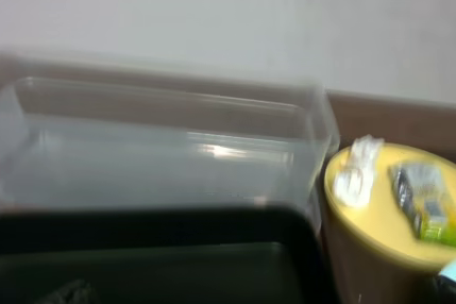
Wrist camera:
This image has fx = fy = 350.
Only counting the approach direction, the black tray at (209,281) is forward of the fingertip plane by 13.6 centimetres.
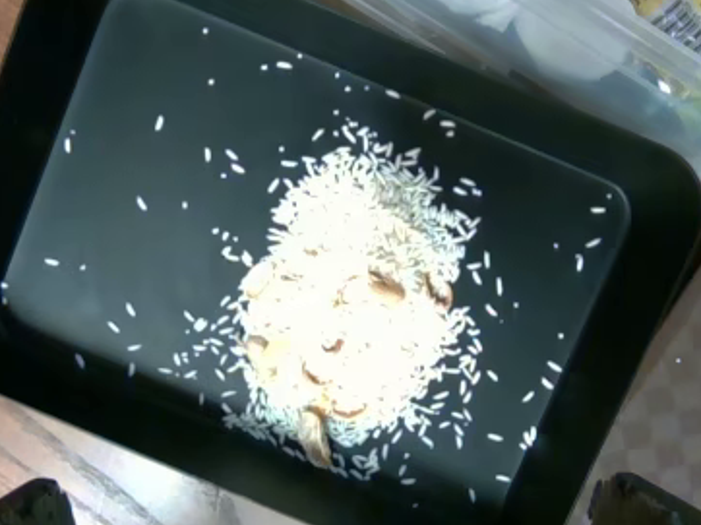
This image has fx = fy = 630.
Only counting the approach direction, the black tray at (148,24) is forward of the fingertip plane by 22.7 centimetres.
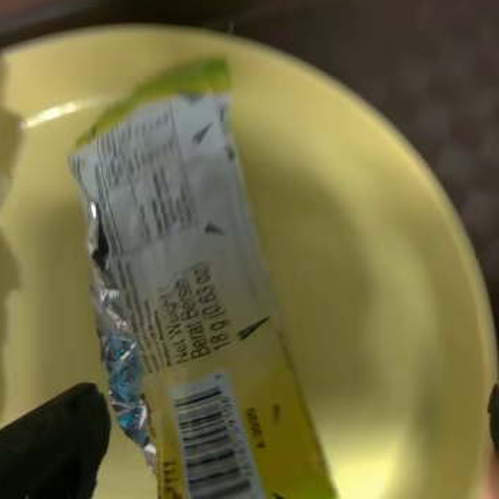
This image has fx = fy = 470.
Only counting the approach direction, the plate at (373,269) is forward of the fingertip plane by 5.4 centimetres.
